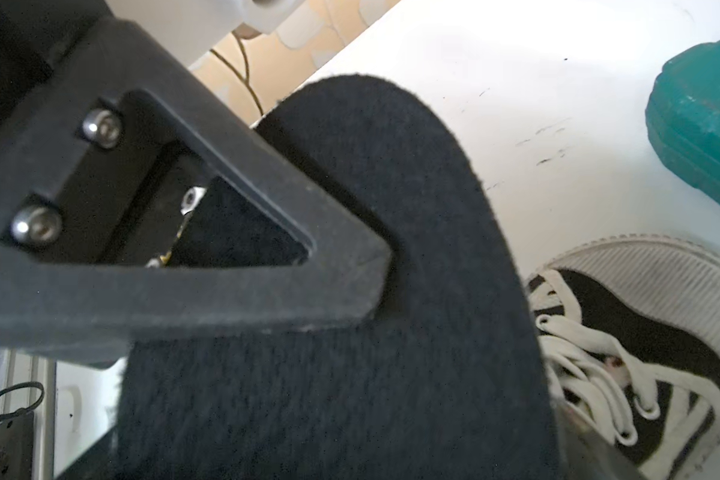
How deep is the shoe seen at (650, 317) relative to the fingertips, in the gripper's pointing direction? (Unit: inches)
3.1 inches
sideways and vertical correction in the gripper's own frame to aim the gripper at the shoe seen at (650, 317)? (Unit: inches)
5.5 inches right; 1.4 inches down
